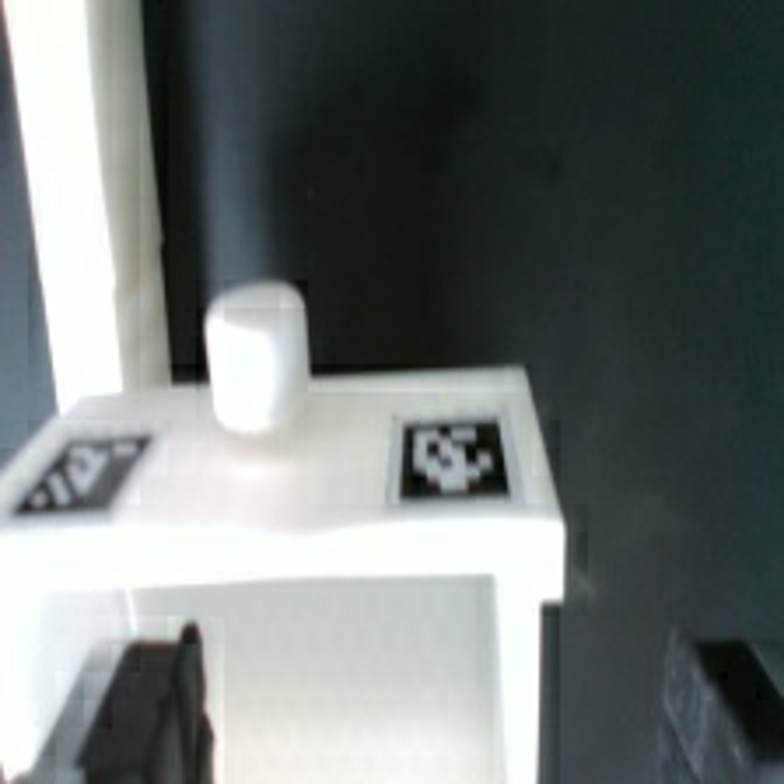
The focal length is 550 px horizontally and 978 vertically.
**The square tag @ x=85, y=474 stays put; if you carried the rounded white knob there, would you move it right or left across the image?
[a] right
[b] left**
[b] left

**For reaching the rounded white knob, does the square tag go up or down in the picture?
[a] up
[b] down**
[a] up

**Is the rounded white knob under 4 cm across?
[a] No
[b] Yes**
[b] Yes

